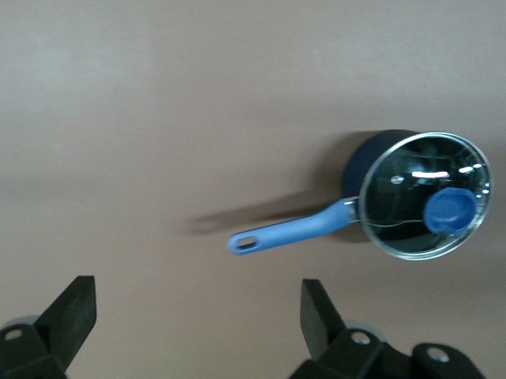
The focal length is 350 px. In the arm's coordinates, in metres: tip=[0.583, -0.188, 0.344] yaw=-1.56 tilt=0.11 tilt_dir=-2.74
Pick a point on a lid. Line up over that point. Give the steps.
Lid: pixel (425, 194)
Going straight down, the gripper lands at: (203, 164)
Gap right in the picture ≈ 0.278 m
Gap up in the picture ≈ -0.028 m
Picture right, in the arm's axes = (cos(yaw), sin(yaw)) = (cos(-1.56), sin(-1.56)) = (0.011, -1.000)
Picture up, in the arm's axes = (-sin(yaw), cos(yaw)) = (1.000, 0.011)
Move = gap right · picture right + gap up · picture up = 0.278 · (0.011, -1.000) + (-0.028) · (1.000, 0.011) = (-0.025, -0.278) m
Goal = tip + move = (0.583, -0.188) + (-0.025, -0.278) = (0.558, -0.466) m
Distance to move = √((-0.025)² + (-0.278)²) = 0.279 m
Lined up before the move (within 0.02 m)? 0.279 ≥ 0.02, so no
